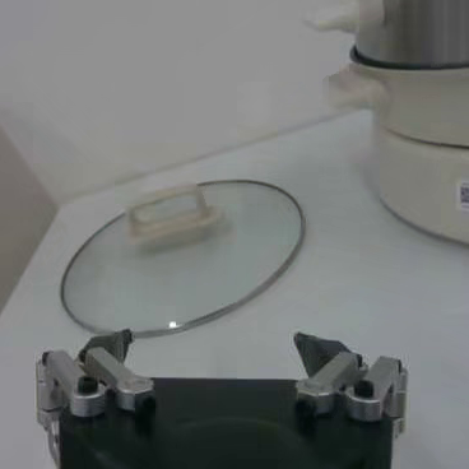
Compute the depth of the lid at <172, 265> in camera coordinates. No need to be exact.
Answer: 44 cm
